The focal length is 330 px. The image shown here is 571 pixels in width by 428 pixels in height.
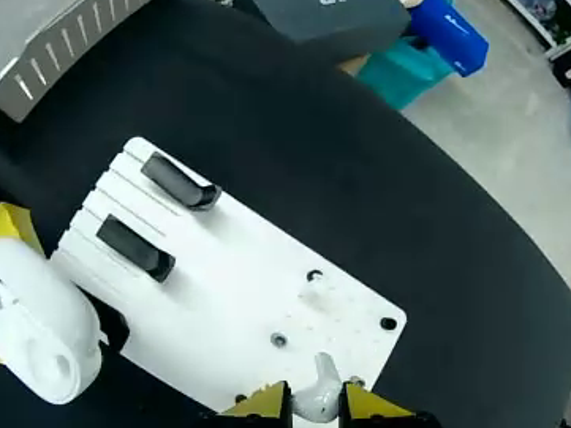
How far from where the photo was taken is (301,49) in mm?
343

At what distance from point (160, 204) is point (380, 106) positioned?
0.248m

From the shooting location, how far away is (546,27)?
1.805 m

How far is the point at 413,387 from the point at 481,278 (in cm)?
14.8

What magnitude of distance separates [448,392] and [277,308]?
0.691 ft

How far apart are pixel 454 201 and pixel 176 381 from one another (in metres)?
0.334

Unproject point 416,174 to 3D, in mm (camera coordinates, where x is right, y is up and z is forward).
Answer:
(138, 45, 336)

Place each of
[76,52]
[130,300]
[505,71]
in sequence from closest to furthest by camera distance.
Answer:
1. [130,300]
2. [76,52]
3. [505,71]

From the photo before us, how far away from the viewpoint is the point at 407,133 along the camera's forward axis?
13.63 inches

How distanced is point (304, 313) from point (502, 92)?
201.5 centimetres

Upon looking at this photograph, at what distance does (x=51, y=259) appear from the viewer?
9.11 inches

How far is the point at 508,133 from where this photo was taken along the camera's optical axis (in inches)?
59.61

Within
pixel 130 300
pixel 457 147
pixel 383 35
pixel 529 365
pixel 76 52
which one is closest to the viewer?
pixel 130 300

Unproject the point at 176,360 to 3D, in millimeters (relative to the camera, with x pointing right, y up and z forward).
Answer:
(-89, -113, 235)

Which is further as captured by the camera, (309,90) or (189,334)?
(309,90)

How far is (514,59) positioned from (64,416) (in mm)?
2694

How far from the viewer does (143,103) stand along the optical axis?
11.33 inches

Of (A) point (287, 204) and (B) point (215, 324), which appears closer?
(B) point (215, 324)

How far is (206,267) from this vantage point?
0.847ft

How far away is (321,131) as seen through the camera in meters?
0.320

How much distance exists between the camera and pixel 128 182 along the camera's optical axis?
260 millimetres

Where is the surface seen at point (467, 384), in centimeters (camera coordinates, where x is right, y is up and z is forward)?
(19.9, -18.4, 29.2)

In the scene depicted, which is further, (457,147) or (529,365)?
(457,147)
